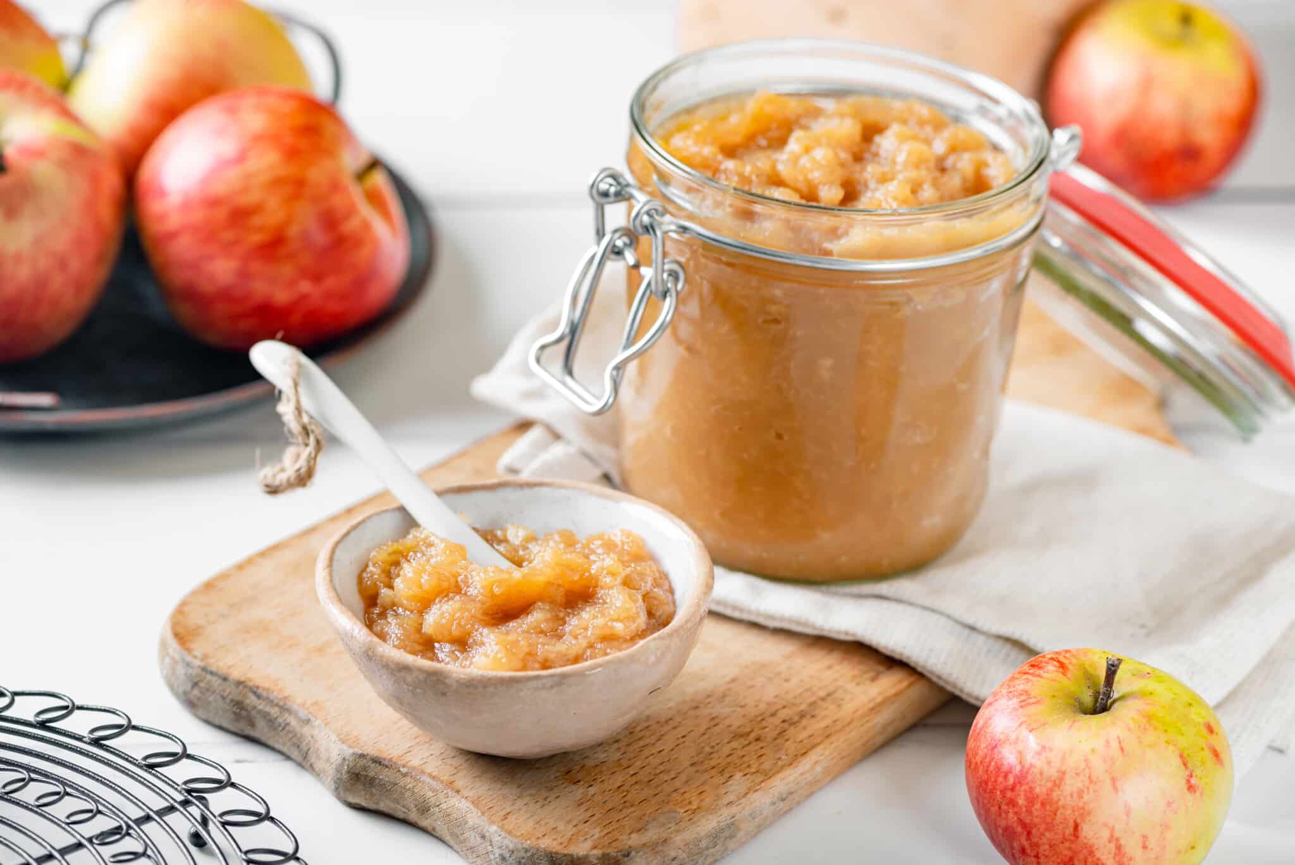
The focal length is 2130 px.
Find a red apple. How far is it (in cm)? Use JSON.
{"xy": [270, 219], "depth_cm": 62.9}
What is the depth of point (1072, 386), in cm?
69.0
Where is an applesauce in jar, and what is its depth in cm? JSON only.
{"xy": [820, 298], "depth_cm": 53.0}
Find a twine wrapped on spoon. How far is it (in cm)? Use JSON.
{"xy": [297, 441], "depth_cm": 53.0}
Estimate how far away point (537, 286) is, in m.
0.74
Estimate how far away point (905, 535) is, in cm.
57.1
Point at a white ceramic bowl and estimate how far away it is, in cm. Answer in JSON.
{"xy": [525, 694], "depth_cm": 47.2}
